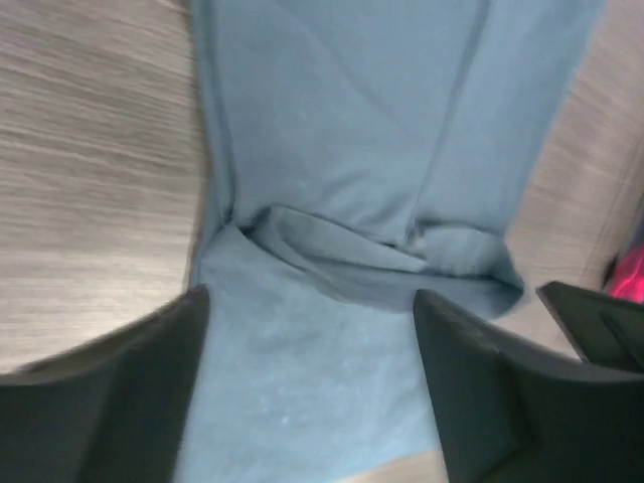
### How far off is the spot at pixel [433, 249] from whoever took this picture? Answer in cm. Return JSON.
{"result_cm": 28.2}

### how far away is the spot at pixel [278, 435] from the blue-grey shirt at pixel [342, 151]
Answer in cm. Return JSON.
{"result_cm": 18.5}

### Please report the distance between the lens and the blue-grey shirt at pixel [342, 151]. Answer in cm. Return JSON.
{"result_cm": 21.9}

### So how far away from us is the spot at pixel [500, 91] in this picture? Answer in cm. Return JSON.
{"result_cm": 26.7}

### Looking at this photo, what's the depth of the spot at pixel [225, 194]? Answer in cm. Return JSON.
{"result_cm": 19.3}

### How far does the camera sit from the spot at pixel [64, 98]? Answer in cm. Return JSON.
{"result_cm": 14.8}

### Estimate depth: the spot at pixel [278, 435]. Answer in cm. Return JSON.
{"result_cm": 25.7}

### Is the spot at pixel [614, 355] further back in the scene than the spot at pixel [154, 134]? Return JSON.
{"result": true}

